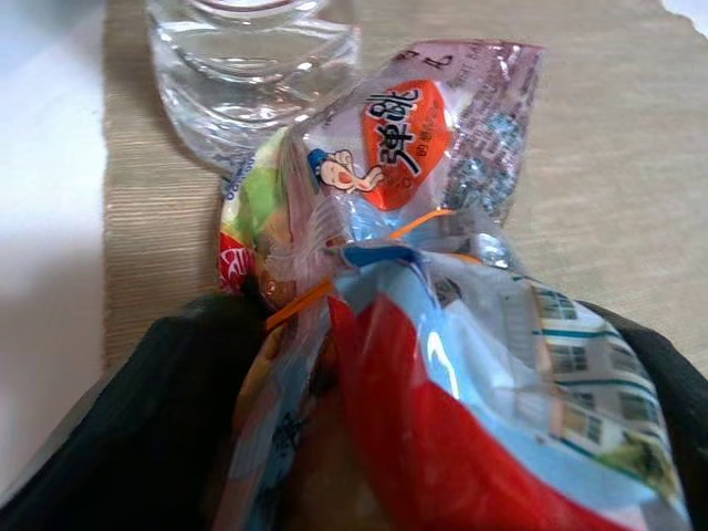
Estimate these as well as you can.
### the depth at the snack bag at 443,333? Roughly is fine.
0.06 metres

### Farther one, the point at 179,347 or the point at 34,219?
the point at 34,219

### How far is the point at 34,144 from where the picture was taken? Roughly is fine.
0.13 metres

### I'm trying to tell which is farther from the camera, the point at 96,214 or the point at 298,245.
the point at 96,214

### camera to the point at 526,287 distance pls
Roughly is fine.
0.07 metres

### How far off is the point at 647,295 from whoever took this picture? Roughly is fine.
0.14 metres

